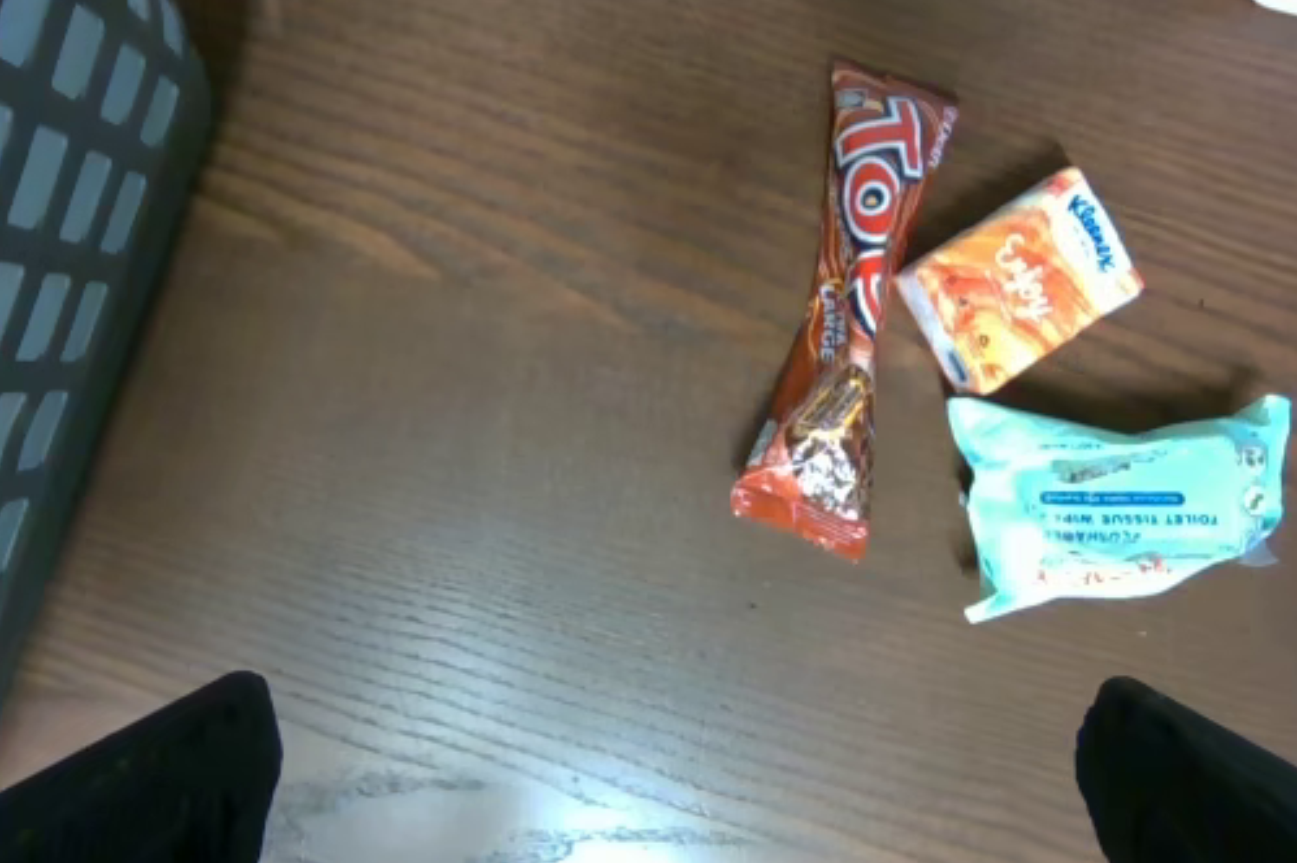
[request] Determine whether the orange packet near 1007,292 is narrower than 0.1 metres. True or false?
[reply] True
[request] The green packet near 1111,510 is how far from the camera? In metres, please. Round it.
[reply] ~0.29 metres
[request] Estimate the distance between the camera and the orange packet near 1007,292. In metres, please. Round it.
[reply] ~0.30 metres
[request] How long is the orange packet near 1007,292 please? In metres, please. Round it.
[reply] ~0.08 metres
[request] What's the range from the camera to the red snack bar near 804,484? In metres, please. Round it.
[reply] ~0.30 metres
